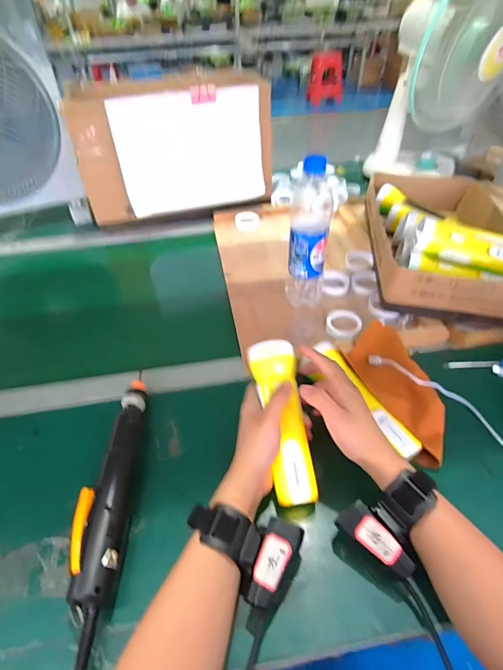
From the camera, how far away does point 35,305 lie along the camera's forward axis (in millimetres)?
1005

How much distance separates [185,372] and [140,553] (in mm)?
235

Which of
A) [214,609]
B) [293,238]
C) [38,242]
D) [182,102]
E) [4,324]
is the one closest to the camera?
[214,609]

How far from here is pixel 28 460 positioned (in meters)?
0.450

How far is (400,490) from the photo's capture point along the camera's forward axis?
1.051ft

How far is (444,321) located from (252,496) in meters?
0.396

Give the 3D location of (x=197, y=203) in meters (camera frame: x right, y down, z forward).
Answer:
(-0.122, -0.299, 0.825)

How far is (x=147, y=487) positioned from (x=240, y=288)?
14.22 inches

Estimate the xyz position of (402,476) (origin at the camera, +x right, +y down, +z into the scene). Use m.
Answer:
(0.137, 0.128, 0.328)

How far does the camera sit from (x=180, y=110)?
712mm

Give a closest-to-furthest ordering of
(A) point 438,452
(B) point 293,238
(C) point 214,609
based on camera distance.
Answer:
(C) point 214,609 → (A) point 438,452 → (B) point 293,238

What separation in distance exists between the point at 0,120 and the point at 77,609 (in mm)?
867

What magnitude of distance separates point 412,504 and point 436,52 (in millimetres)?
944

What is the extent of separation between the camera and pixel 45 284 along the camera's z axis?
3.267 feet

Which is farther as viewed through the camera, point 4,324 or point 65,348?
point 65,348

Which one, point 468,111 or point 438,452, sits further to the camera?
point 468,111

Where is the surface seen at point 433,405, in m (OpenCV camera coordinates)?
(0.214, 0.083, 0.427)

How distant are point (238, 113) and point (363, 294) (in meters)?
0.459

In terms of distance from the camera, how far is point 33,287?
0.987m

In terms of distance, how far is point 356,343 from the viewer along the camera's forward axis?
1.702ft

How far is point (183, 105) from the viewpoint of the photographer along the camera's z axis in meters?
0.709

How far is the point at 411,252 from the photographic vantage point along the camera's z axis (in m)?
0.569
